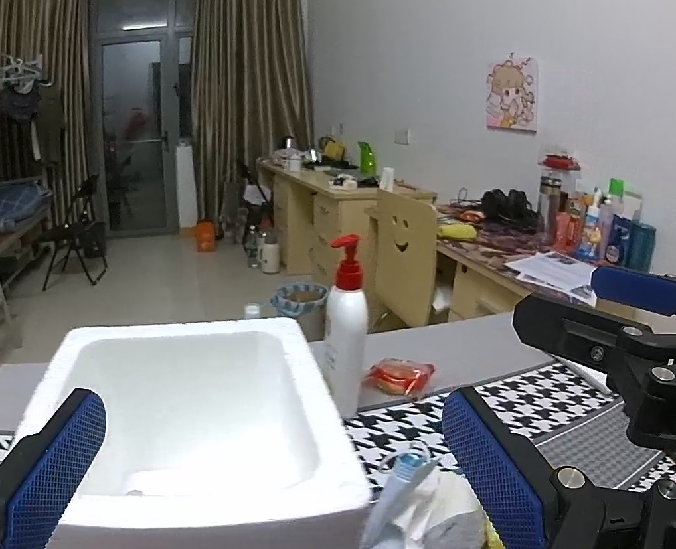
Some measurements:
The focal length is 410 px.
Guess how far the surface at [311, 158] is from the lens. Report lengths in centimeters. No need to be exact. Answer: around 296 cm
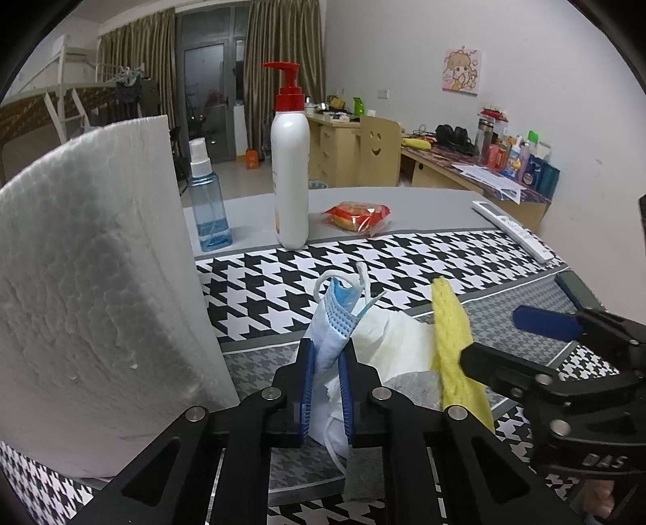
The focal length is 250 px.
Guess how far the surface at [411, 199] is from the lens. Report lengths in centimeters. No need to be exact. Answer: around 40 cm
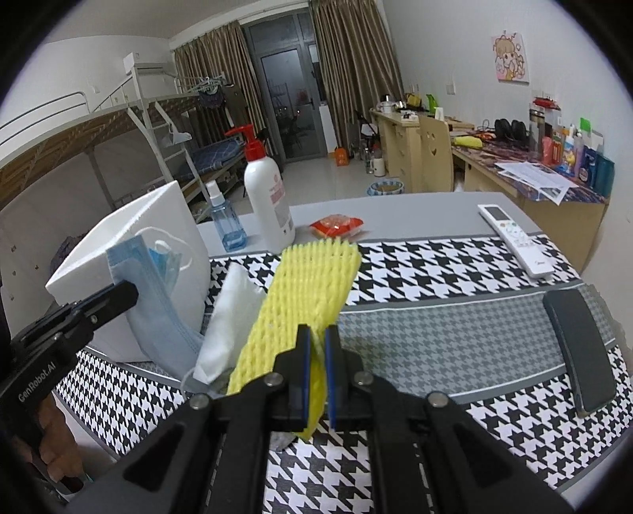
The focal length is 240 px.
Guess how far the surface at [173, 114] is from the lens. Report lengths in centimeters. No need to be exact. Answer: around 250 cm
